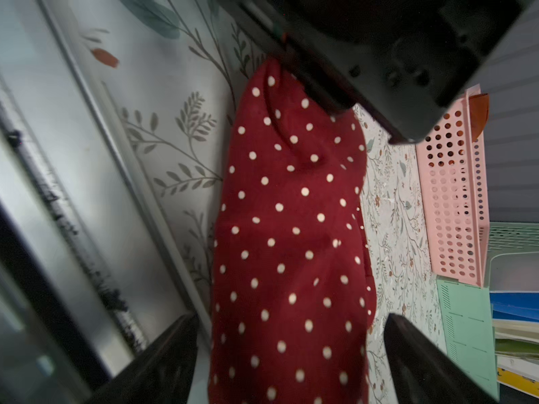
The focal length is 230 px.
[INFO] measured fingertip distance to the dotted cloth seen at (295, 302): 1.5 cm
